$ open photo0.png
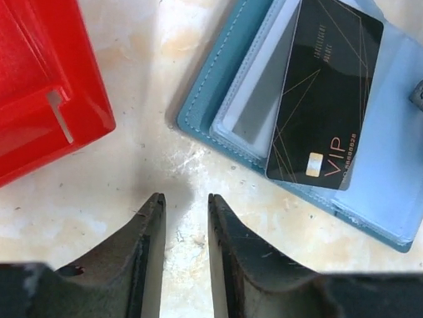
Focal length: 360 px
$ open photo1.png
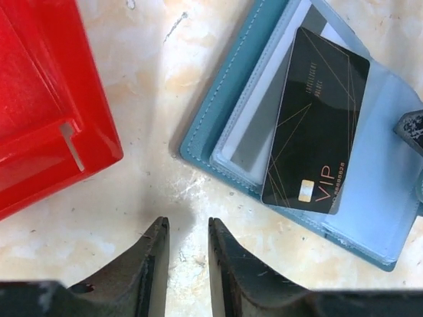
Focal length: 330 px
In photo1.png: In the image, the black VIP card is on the right.
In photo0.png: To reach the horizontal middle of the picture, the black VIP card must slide left.
